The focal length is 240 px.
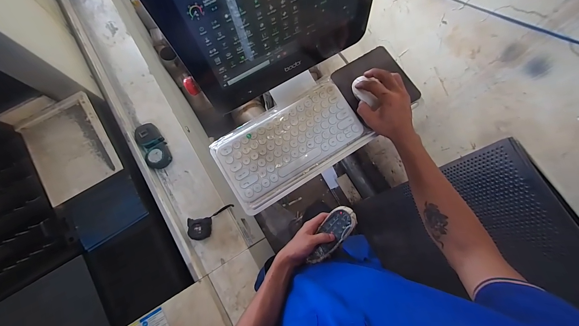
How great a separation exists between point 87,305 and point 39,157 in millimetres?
486

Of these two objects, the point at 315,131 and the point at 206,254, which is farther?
the point at 206,254

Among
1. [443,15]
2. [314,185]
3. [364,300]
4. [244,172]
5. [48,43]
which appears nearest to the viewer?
[364,300]

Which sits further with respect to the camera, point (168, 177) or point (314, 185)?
point (314, 185)

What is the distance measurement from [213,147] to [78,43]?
0.892 meters

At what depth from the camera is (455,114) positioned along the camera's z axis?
0.783m

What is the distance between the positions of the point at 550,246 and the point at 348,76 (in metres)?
0.693

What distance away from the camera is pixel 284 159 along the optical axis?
1.610ft

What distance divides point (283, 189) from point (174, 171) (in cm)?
51.6

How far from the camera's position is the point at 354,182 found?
5.146ft

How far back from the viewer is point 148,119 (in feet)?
2.836

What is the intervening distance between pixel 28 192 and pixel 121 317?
0.620 m

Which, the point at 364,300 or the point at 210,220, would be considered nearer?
the point at 364,300

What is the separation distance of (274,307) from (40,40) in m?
0.977

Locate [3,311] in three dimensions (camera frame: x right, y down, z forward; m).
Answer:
(-0.849, 0.441, 0.724)

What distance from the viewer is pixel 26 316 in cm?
72.2

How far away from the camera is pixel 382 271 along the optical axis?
433mm

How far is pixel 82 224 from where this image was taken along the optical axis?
759 millimetres

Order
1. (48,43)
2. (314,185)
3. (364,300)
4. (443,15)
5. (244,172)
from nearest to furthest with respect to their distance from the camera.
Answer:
(364,300) < (244,172) < (443,15) < (48,43) < (314,185)

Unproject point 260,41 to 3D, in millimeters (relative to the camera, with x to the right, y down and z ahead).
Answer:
(-45, -184, 369)

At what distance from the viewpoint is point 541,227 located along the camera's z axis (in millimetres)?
639

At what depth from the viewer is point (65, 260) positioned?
762 mm

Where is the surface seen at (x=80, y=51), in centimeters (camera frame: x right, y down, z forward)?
(-79.1, -42.3, 92.3)
